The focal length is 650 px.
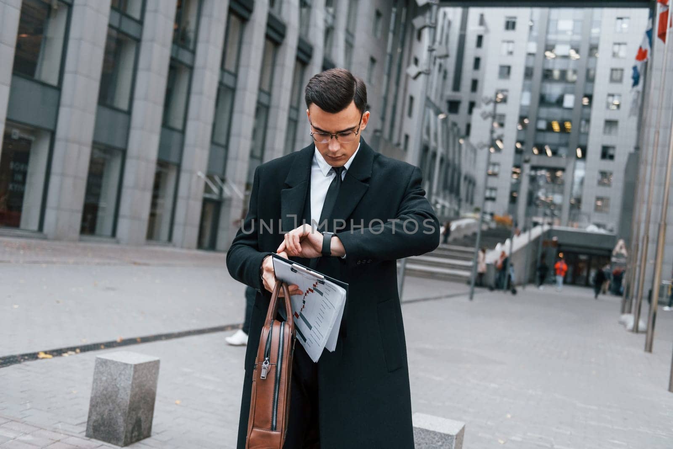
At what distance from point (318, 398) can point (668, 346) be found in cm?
1361

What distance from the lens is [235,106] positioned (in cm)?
2933

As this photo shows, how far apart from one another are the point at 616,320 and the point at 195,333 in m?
15.0

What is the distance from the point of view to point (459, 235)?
44562 mm

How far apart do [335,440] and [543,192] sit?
69.4 metres

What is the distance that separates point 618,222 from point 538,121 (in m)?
31.9

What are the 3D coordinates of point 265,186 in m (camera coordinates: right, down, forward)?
(-0.26, -0.14, 2.40)

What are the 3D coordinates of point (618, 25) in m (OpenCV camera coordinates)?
(31.95, -22.49, 73.31)

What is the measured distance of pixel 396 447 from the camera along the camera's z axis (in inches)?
87.0

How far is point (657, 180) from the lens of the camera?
107 ft

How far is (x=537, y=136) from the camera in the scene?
77.7 m

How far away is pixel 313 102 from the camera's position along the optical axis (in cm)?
211

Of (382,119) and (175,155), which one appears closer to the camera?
(175,155)

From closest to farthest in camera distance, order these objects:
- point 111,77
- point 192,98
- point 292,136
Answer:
1. point 111,77
2. point 192,98
3. point 292,136

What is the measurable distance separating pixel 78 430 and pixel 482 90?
3139 inches

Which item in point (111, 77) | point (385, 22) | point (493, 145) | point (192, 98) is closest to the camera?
point (111, 77)

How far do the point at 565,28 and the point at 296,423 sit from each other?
83.2 metres

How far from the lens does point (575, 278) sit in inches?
2322

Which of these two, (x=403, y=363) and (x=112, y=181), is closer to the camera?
(x=403, y=363)

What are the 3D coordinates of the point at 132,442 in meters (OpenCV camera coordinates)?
(-1.37, 1.46, 4.35)

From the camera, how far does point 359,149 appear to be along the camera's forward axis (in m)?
2.32

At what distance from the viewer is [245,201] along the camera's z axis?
100 feet

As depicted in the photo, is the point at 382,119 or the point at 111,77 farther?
the point at 382,119
